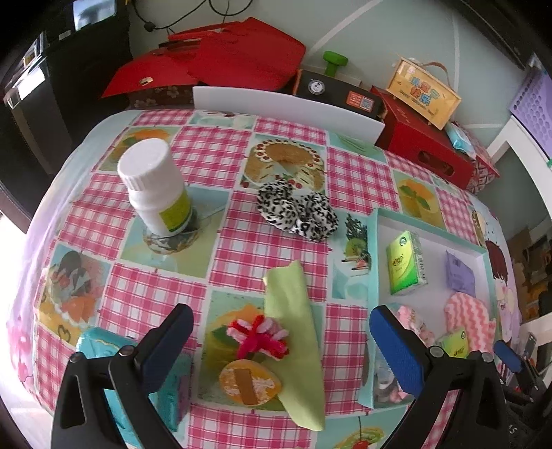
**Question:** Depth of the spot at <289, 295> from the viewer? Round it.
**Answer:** Around 0.20 m

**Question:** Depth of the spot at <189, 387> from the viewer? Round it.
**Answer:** Around 0.15 m

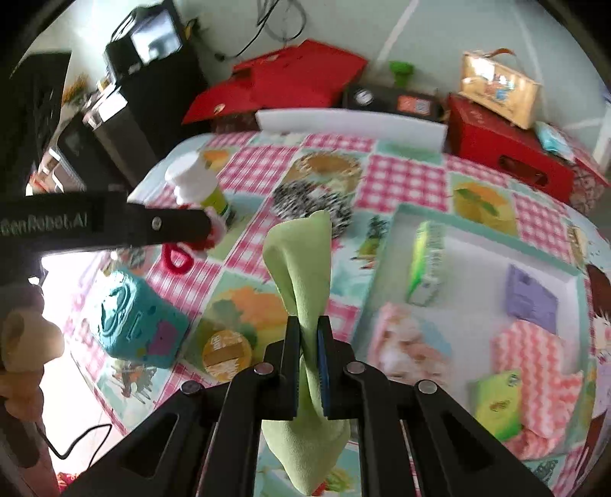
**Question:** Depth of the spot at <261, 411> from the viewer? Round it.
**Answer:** Around 0.06 m

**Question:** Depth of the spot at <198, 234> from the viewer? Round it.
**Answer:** Around 0.11 m

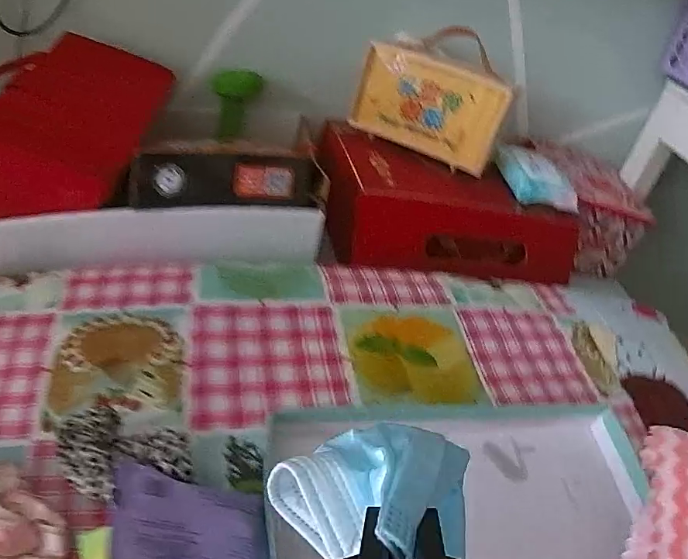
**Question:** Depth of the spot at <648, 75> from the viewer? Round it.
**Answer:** Around 0.70 m

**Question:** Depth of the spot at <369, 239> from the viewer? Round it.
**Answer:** Around 0.53 m

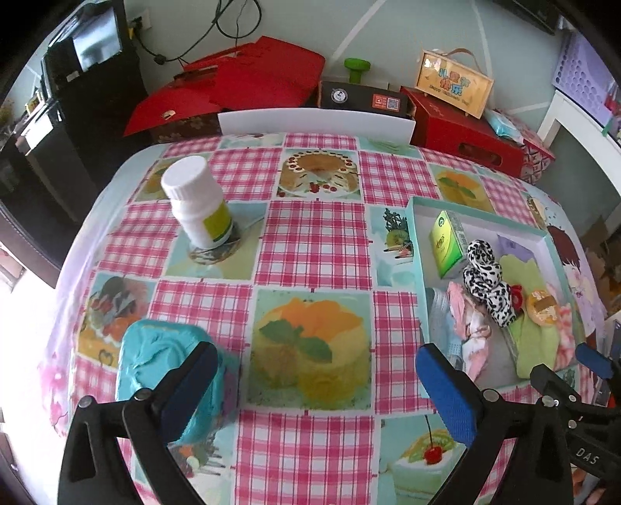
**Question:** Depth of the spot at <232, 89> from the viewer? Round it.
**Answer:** Around 0.34 m

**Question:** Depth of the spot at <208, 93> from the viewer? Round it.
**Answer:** Around 0.38 m

